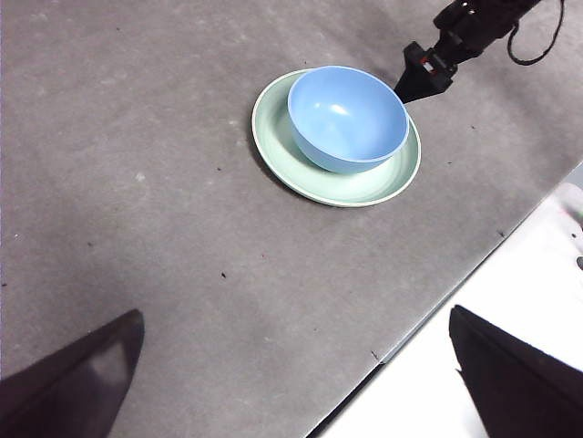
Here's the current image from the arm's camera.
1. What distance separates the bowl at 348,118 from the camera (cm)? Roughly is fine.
51 centimeters
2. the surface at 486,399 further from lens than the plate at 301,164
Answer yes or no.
no
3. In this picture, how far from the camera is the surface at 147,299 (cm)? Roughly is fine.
37 centimeters
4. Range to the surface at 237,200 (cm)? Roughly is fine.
43 centimeters
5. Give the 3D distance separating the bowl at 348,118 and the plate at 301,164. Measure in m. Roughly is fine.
0.10 meters
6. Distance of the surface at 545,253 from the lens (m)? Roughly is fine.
0.48 meters
